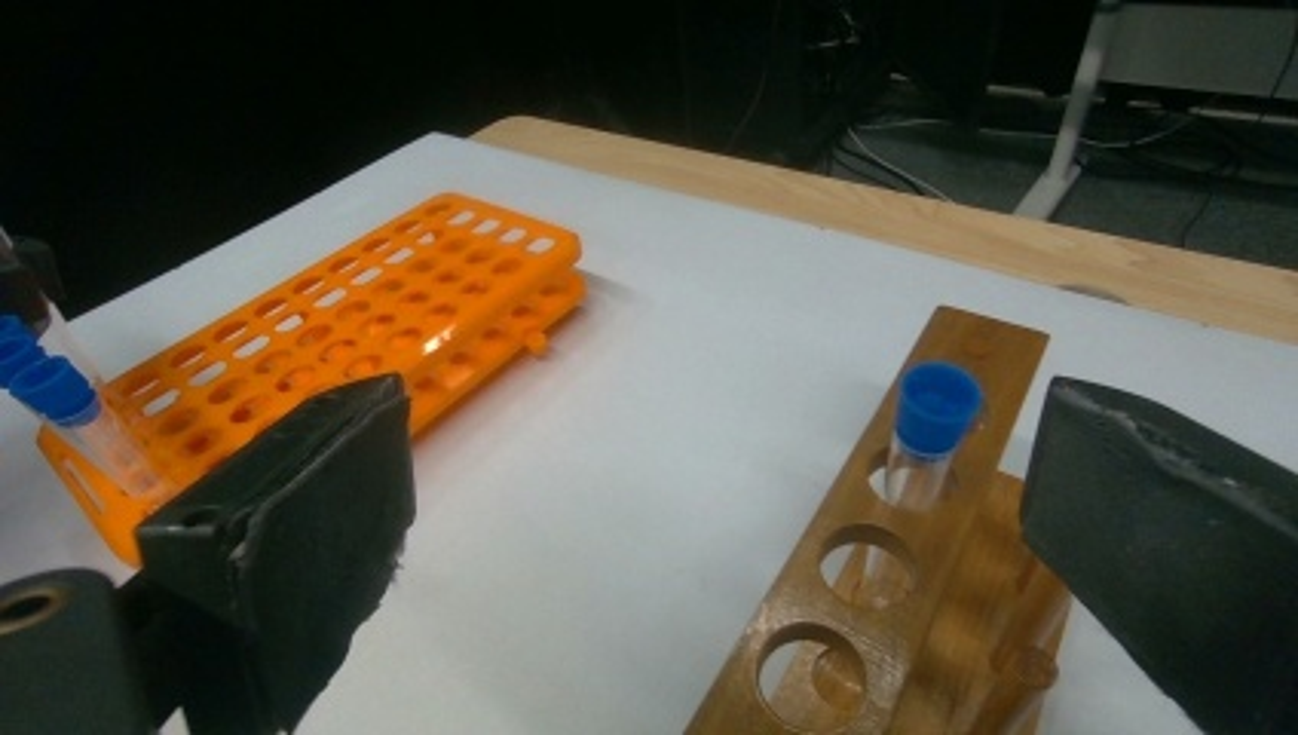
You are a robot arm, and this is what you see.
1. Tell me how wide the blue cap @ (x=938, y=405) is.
1.6 centimetres
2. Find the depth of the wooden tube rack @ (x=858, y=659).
14.4 centimetres
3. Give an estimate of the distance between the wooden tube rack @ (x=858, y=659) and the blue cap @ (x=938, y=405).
5.8 centimetres
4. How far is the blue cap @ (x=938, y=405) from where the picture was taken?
14.3 centimetres
